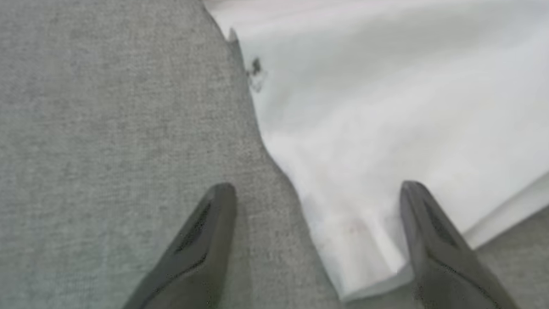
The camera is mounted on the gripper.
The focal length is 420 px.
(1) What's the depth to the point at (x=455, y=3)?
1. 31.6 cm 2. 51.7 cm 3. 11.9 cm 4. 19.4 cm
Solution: 3
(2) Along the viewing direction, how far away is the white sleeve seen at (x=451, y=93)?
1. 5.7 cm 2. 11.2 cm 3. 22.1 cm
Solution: 2
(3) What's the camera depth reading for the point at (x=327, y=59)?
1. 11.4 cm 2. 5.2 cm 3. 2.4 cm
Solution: 1
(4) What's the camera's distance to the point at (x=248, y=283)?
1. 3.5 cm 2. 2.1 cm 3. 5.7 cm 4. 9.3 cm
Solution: 4
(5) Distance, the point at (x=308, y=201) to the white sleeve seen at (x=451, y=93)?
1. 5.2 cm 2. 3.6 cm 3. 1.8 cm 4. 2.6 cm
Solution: 1
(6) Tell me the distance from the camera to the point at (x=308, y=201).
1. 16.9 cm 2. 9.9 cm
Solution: 2
